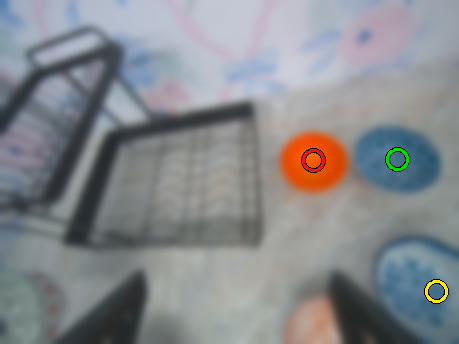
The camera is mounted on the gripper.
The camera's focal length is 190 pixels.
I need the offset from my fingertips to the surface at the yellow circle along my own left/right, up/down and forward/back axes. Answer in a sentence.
Travel 27.3 cm to the right, 16.6 cm down and 10.1 cm forward.
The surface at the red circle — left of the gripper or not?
Nope
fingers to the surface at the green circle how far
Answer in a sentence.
It's 39.2 cm.
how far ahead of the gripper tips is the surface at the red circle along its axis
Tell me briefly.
28.1 cm forward.
